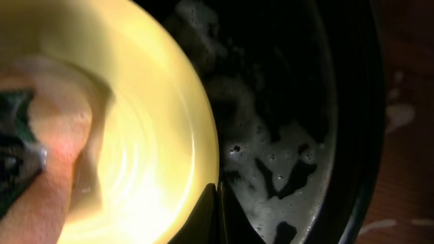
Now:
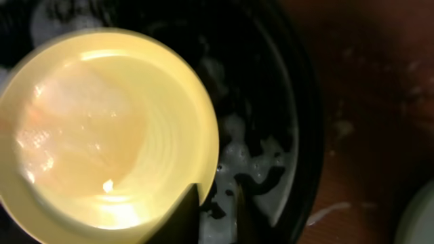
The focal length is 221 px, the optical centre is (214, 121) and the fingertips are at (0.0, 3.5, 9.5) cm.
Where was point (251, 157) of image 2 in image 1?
[271, 143]
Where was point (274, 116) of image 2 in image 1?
[302, 90]
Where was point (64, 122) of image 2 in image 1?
out of view
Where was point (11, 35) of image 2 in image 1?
out of view
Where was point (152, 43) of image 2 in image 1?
out of view
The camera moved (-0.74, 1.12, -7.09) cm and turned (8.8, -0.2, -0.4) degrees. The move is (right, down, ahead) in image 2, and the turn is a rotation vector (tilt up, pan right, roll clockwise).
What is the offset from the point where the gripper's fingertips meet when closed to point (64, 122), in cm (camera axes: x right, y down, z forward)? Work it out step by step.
Match in image 1: out of view, so can't triangulate
Depth by eye: about 18.8 cm
Right of the camera: about -13.0 cm
Down from the camera: about 0.1 cm
Offset = (right, down, depth) - fingertips = (-13.0, 0.1, 18.8) - (0.0, 3.5, 9.5) = (-13.0, -3.4, 9.3) cm
Between the fingers? no
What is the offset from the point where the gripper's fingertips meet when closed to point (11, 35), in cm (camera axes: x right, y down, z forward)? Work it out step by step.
Match in image 1: out of view, so can't triangulate
Depth by eye: about 19.1 cm
Right of the camera: about -17.8 cm
Down from the camera: about -7.5 cm
Offset = (right, down, depth) - fingertips = (-17.8, -7.5, 19.1) - (0.0, 3.5, 9.5) = (-17.8, -11.0, 9.6) cm
Between the fingers? no
